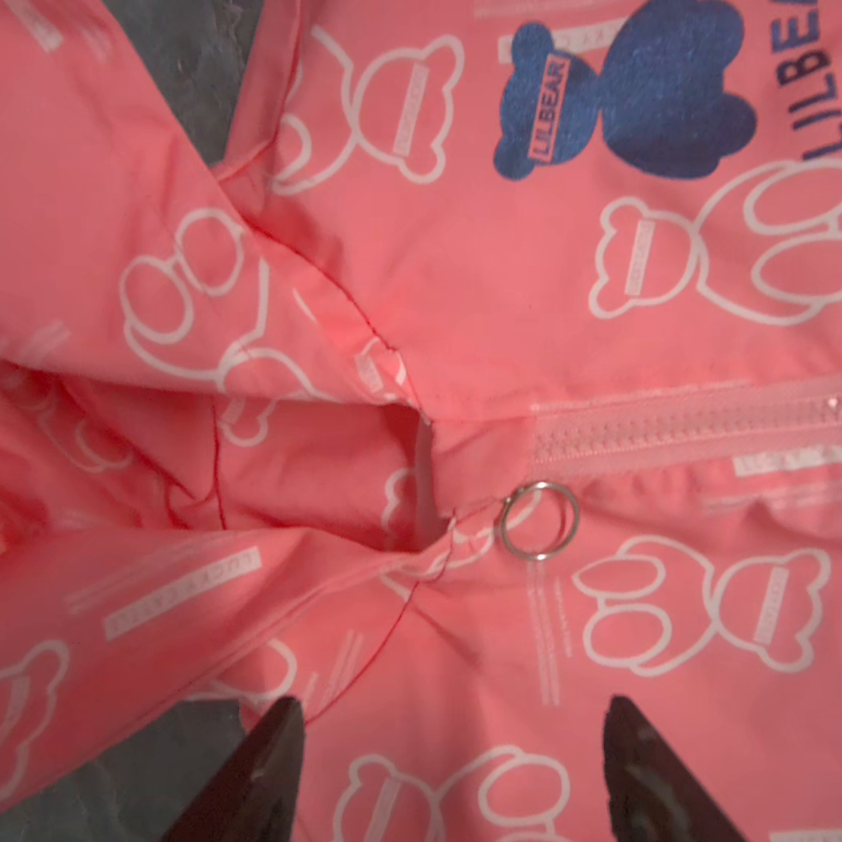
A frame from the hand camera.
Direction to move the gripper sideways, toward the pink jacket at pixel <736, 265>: right.
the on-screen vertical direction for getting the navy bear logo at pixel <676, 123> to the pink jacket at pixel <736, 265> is down
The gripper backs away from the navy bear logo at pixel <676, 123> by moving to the left.
